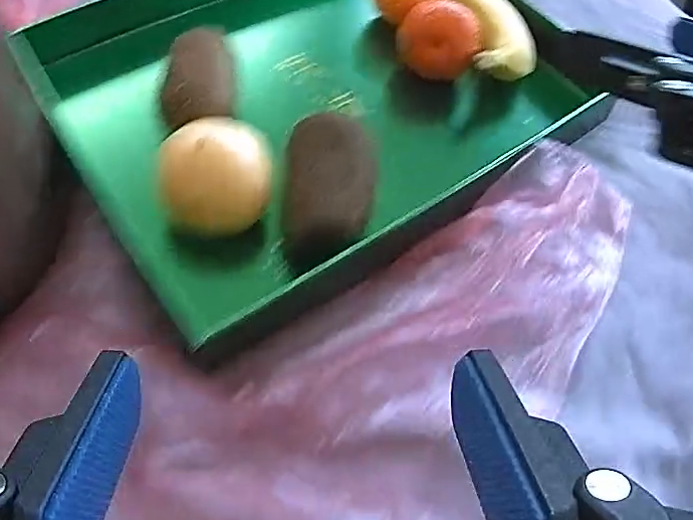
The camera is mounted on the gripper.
Query: To bring the yellowish fruit at (212, 162) to the middle of the view, should the image content be dragged right or left?
Result: right
Query: Which side edge of the frame is the kiwi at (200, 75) closest to: left or right?
Result: left
Query: To centre the yellowish fruit at (212, 162) in the photo, should the camera be panned left or right?
Result: left
